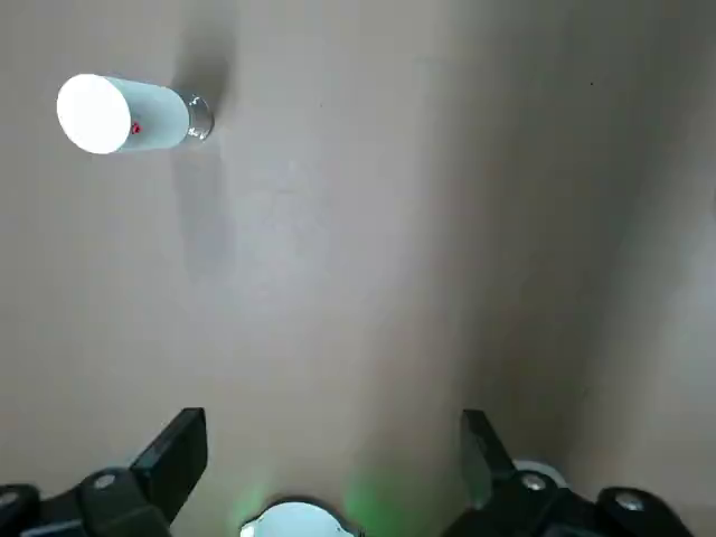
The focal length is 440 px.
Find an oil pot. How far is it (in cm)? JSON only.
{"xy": [125, 112], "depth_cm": 33.4}
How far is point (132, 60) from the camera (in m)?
0.48
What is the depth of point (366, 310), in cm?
57.2
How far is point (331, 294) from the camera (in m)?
0.57
